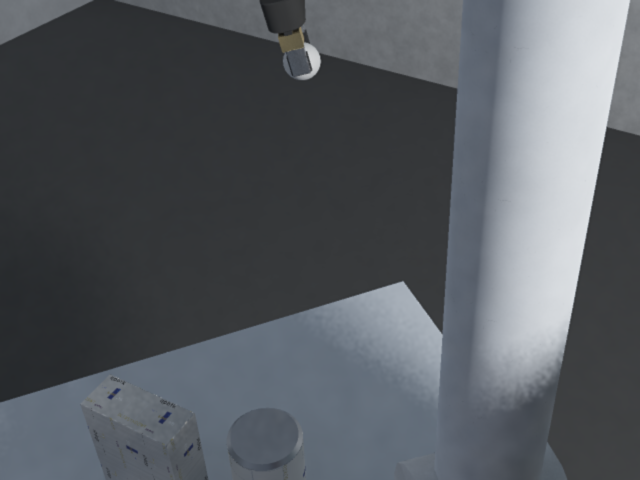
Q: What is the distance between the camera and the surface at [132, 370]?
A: The depth is 0.99 metres.
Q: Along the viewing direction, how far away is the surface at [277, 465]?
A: I'd estimate 0.74 metres.
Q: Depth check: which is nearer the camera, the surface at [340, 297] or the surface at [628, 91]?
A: The surface at [340, 297], it seems.
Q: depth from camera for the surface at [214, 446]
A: I'd estimate 0.89 metres.
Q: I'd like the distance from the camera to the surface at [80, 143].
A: 3.02 metres.
